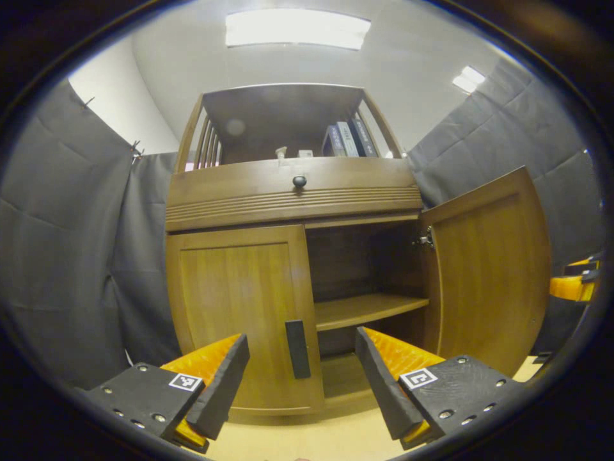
Measured from the camera, the farther of the surface at (x=326, y=188) and the surface at (x=235, y=353) is the surface at (x=326, y=188).
Comparing how far the surface at (x=311, y=105) and the surface at (x=401, y=210) are from the camera, the farther is the surface at (x=311, y=105).
From where the picture was taken, the surface at (x=338, y=359) is about 0.243 meters away.
The camera sees the surface at (x=199, y=197) at a depth of 0.150 meters.
From the look of it, the surface at (x=334, y=322) is 0.153 meters from the camera.
